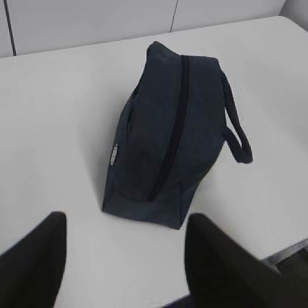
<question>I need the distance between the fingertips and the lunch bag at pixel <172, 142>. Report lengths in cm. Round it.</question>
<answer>23 centimeters</answer>
